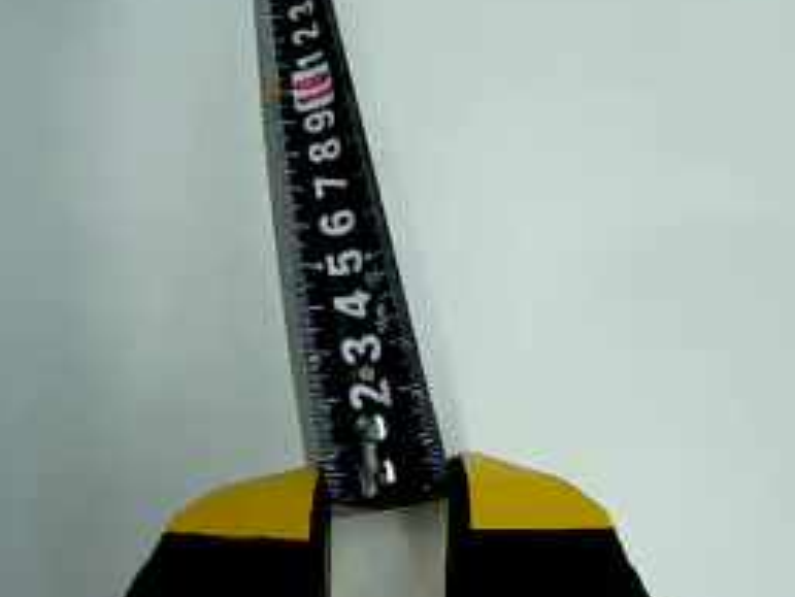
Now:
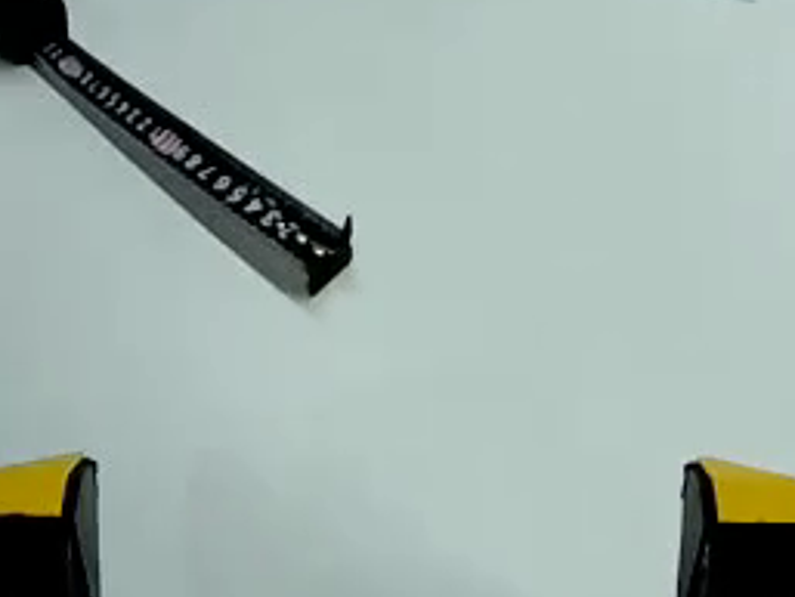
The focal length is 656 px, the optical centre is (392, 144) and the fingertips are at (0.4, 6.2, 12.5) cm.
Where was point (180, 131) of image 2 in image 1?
[330, 40]
